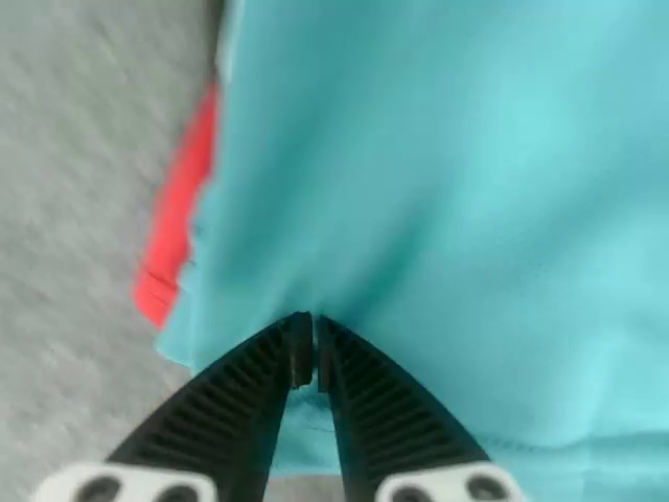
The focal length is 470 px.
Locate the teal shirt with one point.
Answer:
[439, 156]

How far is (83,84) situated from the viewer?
17.8 cm

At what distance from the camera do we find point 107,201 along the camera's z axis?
0.192 m

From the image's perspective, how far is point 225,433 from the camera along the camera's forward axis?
88 mm

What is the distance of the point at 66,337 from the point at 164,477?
6.77 inches

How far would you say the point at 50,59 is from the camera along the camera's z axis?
176 mm

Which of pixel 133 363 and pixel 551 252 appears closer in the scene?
pixel 551 252

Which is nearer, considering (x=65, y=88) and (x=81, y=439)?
(x=65, y=88)

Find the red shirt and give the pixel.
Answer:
(185, 209)

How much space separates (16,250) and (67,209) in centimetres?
3.2

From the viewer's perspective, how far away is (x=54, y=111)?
0.182 m

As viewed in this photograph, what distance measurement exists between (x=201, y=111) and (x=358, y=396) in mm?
127

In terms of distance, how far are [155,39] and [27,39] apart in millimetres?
49

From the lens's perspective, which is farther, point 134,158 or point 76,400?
point 76,400

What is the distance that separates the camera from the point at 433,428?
0.091 metres

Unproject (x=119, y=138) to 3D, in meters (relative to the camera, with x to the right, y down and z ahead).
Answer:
(-0.087, -0.044, 0.183)

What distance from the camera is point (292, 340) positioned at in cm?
12.0

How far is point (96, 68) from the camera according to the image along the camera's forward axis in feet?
0.577

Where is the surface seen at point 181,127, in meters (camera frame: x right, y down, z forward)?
(-0.062, -0.047, 0.180)
